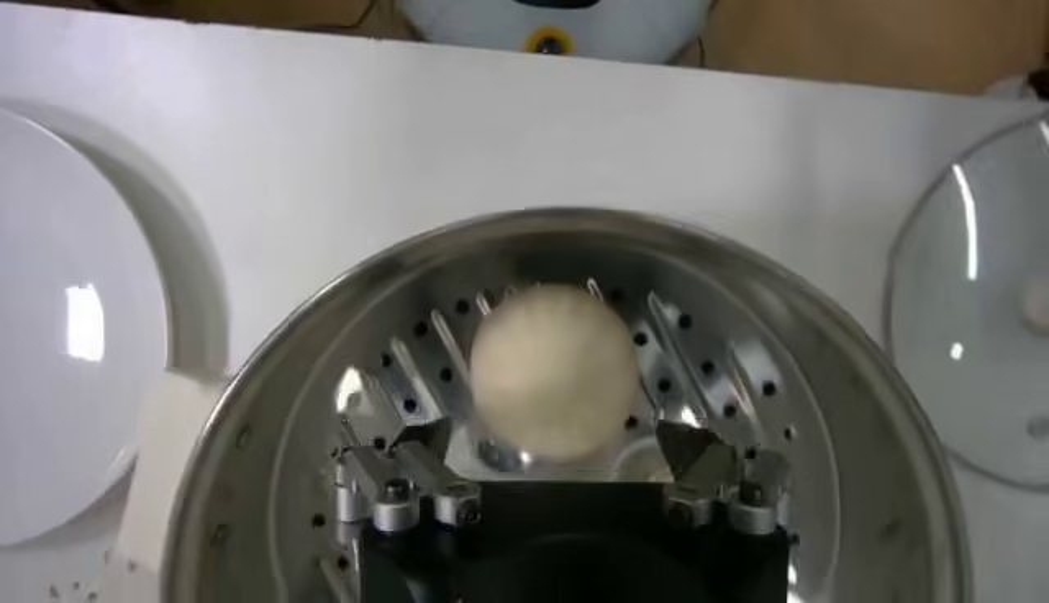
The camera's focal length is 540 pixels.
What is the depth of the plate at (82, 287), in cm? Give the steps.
Actual size ≈ 25.2 cm
Opposite edges: (83, 158), (83, 510)
Apparent size = 510 − 158 = 352 px
Depth = focal length × actual size / apparent size = 540 × 25.2 / 352 = 38.7 cm
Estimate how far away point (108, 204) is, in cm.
37.7
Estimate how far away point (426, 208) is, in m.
0.402
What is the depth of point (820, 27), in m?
1.011
